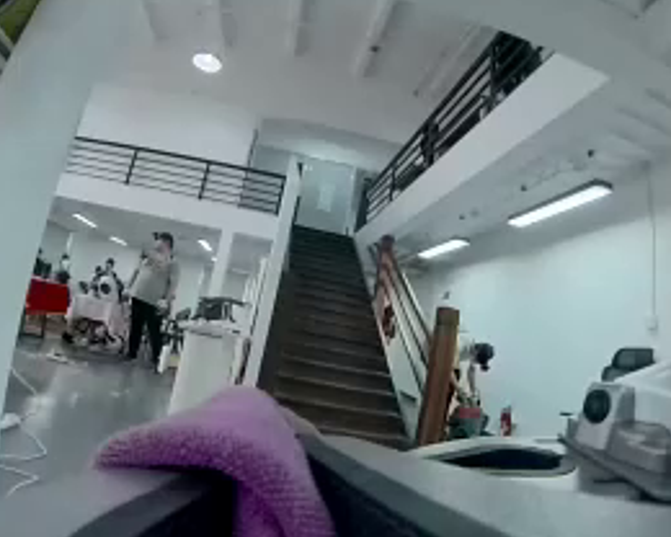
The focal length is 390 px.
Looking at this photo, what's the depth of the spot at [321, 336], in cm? 420.8 cm
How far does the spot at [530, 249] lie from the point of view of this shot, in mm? 4235 mm
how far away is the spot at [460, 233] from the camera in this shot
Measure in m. 5.404 m
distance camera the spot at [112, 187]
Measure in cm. 630.0 cm
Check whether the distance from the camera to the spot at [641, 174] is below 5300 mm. yes
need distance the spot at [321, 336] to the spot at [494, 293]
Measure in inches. 88.5 in
